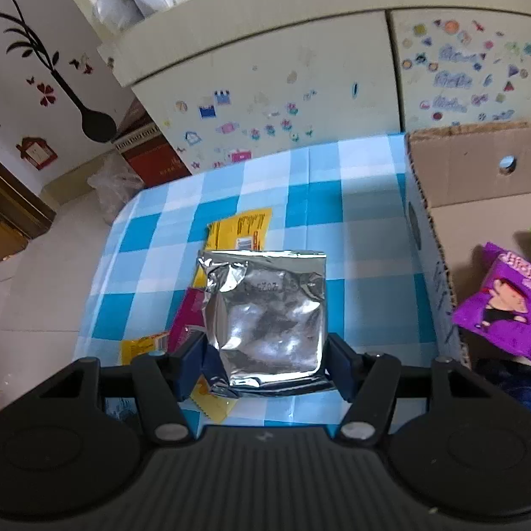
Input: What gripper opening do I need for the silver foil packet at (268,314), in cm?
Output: The estimated width of the silver foil packet at (268,314) is 5.1 centimeters.
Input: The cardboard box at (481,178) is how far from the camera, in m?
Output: The camera is separated from the cardboard box at (481,178) by 0.205 meters.
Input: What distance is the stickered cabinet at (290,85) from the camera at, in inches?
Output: The range from the camera to the stickered cabinet at (290,85) is 10.8 inches.
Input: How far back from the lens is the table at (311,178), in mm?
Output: The z-distance from the camera to the table at (311,178) is 312 millimeters.
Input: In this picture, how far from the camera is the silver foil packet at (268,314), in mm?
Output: In this image, the depth of the silver foil packet at (268,314) is roughly 131 millimeters.
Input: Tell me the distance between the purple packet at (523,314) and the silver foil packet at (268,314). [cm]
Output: The purple packet at (523,314) and the silver foil packet at (268,314) sit about 13.3 centimeters from each other.
